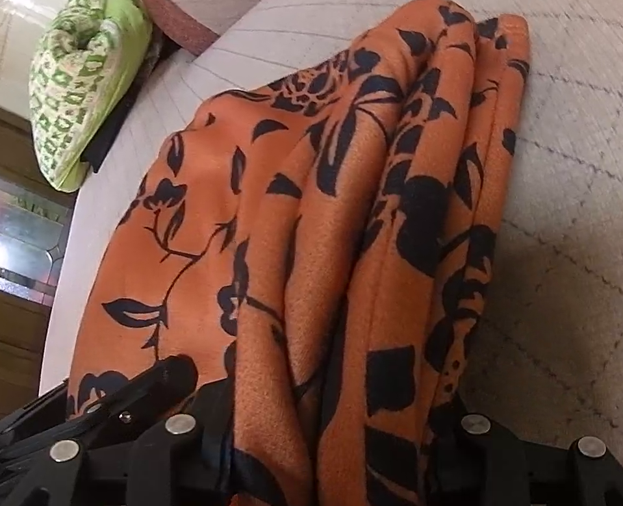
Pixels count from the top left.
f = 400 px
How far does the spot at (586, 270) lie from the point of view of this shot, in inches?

Its depth is about 3.9in.

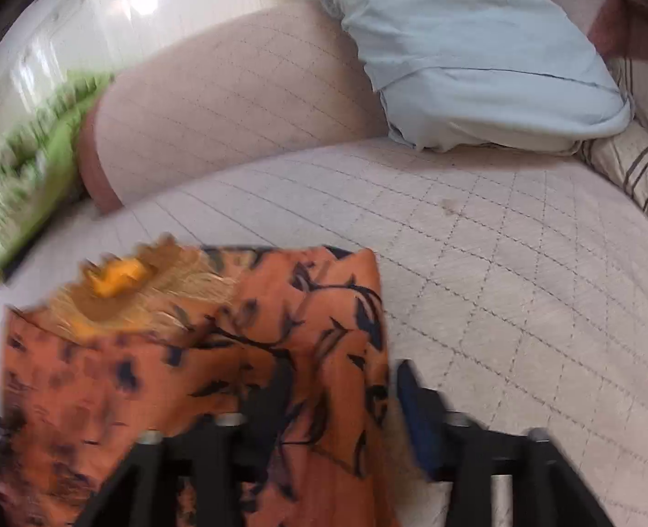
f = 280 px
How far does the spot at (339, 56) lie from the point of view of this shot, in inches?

Its depth is about 10.7in.

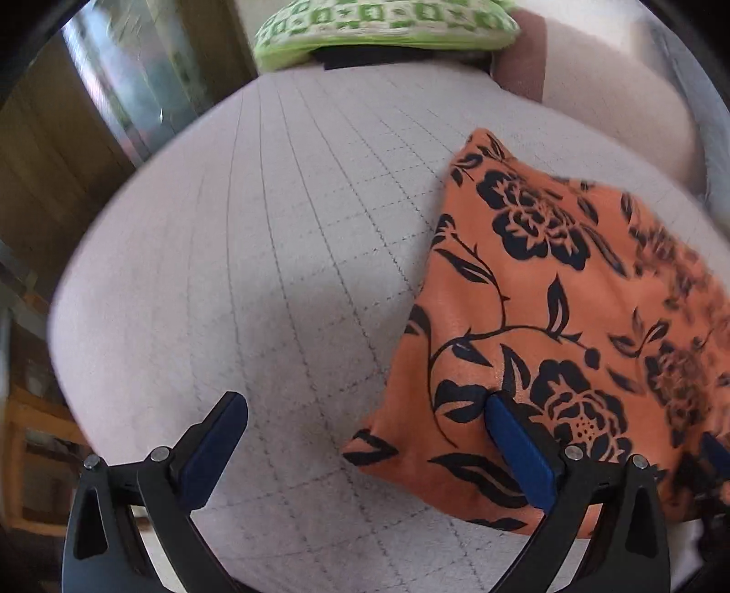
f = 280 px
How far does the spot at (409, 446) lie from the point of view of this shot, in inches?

Its depth is about 3.6in.

